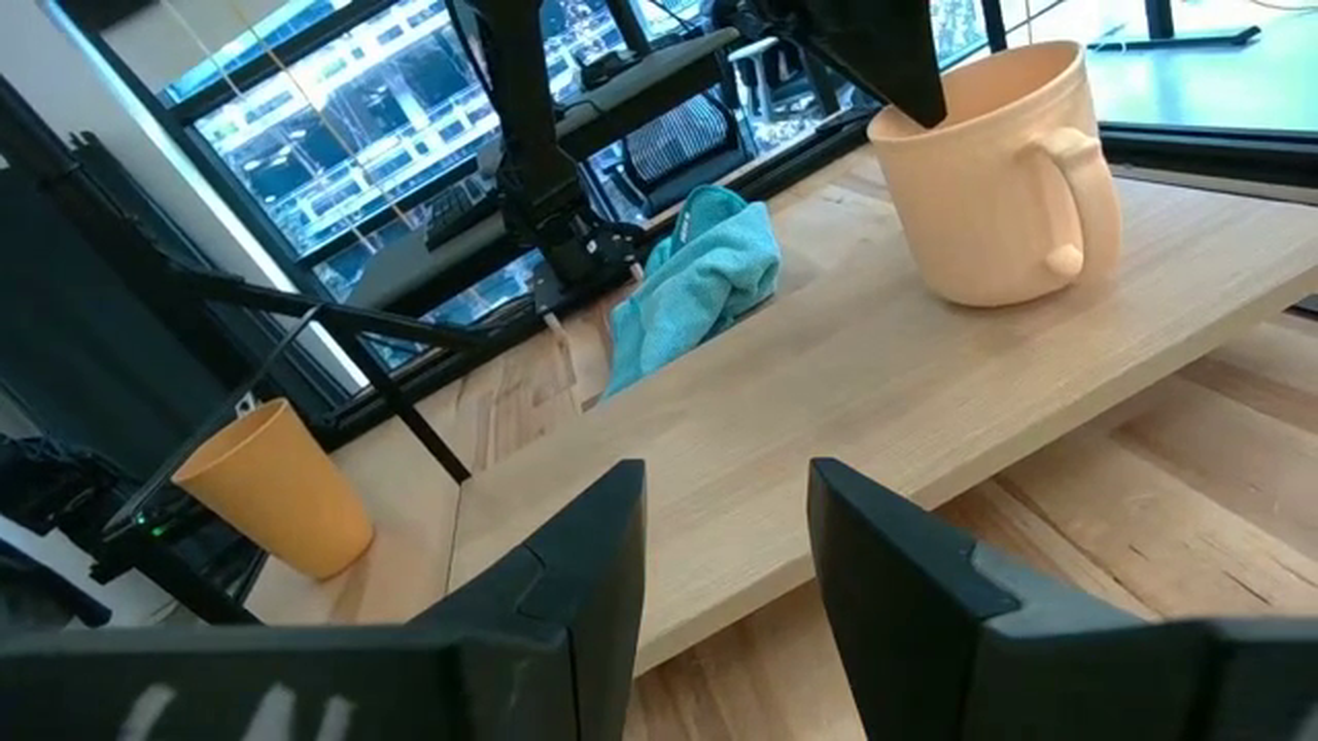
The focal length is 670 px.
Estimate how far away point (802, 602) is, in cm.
27.5
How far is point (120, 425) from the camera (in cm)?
252.9
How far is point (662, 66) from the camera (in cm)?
111.7
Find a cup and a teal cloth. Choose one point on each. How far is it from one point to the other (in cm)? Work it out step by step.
Cup: at (999, 175), depth ≈ 25.6 cm
Teal cloth: at (711, 266), depth ≈ 48.8 cm
Difference across the image ≈ 9.8 cm
Depth difference = 48.8 − 25.6 = 23.2 cm
Straight-line distance = √(difference across the image² + depth difference²) = √(9.8² + 23.2²) = 25.2 cm
